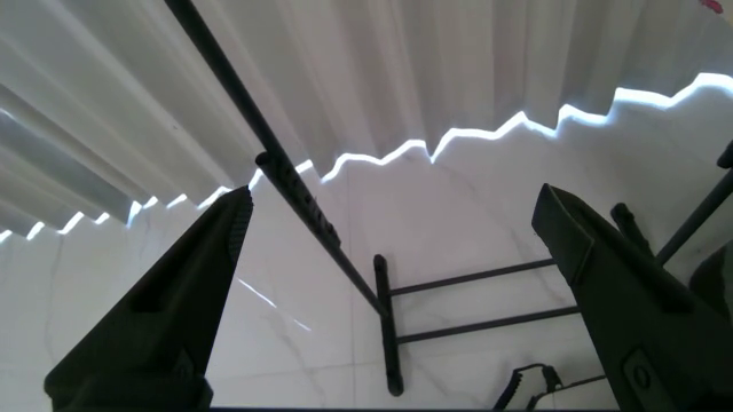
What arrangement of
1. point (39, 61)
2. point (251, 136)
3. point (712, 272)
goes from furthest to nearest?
point (251, 136) → point (39, 61) → point (712, 272)

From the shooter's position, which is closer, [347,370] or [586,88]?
[347,370]

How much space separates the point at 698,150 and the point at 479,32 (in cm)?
75.3

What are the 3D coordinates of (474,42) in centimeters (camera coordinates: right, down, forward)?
(31.0, -46.1, 102.7)

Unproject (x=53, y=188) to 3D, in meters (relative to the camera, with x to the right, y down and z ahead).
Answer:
(-1.186, -0.077, 1.405)

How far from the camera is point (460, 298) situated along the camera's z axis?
1056 millimetres

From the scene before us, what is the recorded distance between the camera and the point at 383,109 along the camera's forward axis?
3.986 ft

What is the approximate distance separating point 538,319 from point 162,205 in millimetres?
1447

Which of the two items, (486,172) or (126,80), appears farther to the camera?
(486,172)

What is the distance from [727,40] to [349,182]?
4.003 ft

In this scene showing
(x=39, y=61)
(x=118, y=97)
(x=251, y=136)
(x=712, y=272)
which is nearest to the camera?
(x=712, y=272)

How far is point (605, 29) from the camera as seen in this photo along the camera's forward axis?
995 millimetres

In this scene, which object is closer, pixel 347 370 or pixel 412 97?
pixel 347 370

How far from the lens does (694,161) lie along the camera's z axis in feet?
3.53

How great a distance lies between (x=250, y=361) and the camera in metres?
1.11

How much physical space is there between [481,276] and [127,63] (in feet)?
3.73

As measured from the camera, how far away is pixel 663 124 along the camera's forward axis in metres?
1.16

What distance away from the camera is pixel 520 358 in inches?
36.88

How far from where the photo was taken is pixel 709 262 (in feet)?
2.76

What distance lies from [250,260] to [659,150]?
136.0 cm

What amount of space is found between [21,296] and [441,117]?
1777 millimetres

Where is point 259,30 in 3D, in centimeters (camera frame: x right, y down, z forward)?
(-26.5, -45.5, 94.3)

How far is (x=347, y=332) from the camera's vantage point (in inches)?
42.71
